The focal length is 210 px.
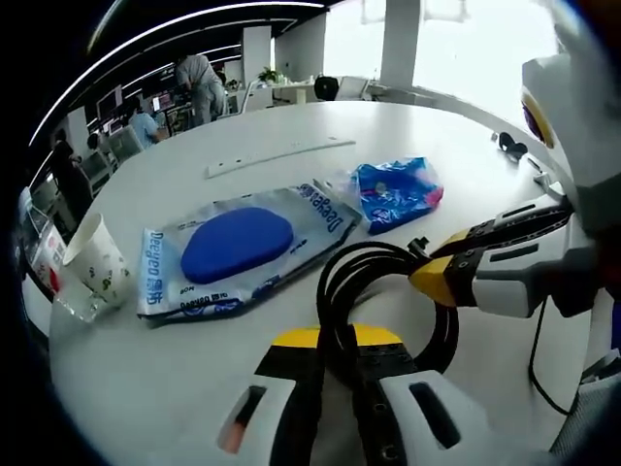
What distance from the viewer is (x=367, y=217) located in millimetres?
198

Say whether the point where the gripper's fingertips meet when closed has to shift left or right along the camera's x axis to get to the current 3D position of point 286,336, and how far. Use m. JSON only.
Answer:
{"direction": "left", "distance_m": 0.019}

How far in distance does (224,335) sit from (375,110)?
2.846ft

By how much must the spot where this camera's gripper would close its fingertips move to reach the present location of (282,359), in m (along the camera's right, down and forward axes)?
(-0.017, 0.000, -0.050)

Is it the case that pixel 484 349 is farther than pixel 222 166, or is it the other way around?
pixel 222 166

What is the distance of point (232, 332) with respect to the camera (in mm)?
128

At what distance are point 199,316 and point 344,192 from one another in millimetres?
183

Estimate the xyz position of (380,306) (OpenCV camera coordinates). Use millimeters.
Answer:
(39, 51, 148)

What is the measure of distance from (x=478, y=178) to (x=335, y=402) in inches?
17.44

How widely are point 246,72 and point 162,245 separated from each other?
5665mm

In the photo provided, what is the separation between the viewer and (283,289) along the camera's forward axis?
0.16 meters

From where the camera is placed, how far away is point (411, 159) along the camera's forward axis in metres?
0.25

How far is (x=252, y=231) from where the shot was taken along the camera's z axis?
180 millimetres

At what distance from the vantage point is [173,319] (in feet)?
0.41

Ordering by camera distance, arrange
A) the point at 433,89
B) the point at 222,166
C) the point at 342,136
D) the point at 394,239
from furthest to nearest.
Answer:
1. the point at 433,89
2. the point at 342,136
3. the point at 222,166
4. the point at 394,239

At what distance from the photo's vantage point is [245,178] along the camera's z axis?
28.1 cm

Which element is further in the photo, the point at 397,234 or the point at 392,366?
the point at 397,234

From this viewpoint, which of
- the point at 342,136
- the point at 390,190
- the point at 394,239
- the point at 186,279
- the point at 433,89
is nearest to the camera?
the point at 186,279

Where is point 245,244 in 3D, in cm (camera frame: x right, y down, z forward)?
(-7.3, 0.4, 16.9)

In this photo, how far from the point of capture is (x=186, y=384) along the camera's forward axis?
92 mm

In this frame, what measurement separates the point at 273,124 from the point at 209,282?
19.84 inches

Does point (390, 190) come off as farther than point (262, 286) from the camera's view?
Yes

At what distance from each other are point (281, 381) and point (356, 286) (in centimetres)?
9.3

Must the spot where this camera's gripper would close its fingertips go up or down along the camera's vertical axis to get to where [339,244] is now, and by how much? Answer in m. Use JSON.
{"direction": "up", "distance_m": 0.046}

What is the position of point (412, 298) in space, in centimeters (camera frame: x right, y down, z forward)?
(6.7, 4.8, 15.2)

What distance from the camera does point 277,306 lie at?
0.480ft

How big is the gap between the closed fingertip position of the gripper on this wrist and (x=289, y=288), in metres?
0.05
